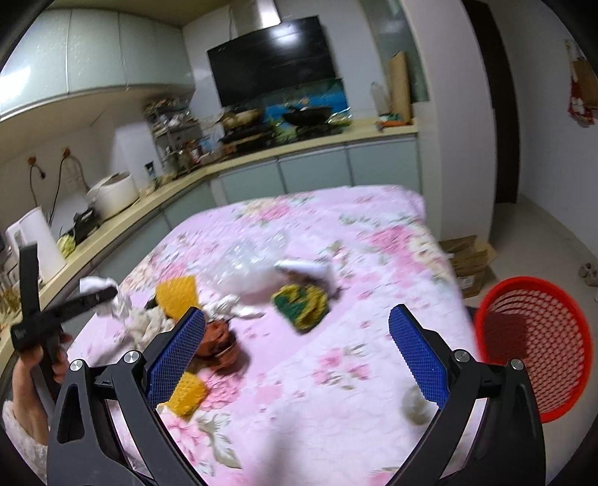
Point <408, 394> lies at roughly 14.1 centimetres from the camera.
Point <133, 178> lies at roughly 107.8 centimetres from the camera.
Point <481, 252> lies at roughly 80.0 centimetres from the camera.
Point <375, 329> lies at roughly 20.8 centimetres from the camera.
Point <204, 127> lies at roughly 157.8 centimetres from the camera.
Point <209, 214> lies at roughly 63.4 centimetres from the camera.
